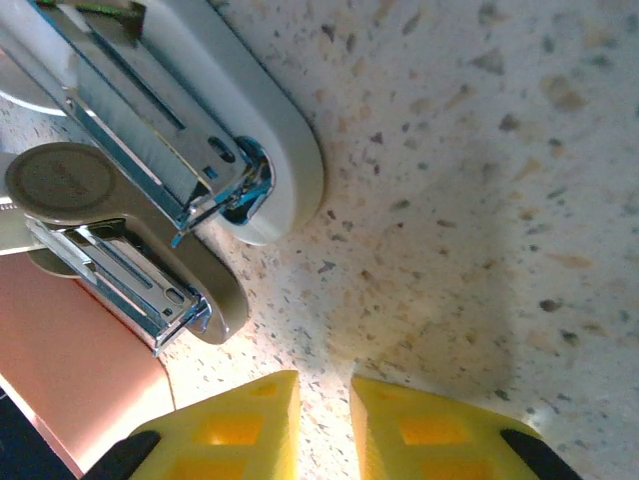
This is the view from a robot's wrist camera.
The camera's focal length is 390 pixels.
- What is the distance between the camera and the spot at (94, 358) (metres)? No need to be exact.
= 0.16
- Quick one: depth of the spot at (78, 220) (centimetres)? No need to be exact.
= 9
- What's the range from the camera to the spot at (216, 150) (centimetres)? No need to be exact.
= 6
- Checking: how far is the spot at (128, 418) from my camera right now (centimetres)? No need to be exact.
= 16
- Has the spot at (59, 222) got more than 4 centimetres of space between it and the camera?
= Yes
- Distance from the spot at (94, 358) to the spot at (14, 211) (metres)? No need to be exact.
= 0.08
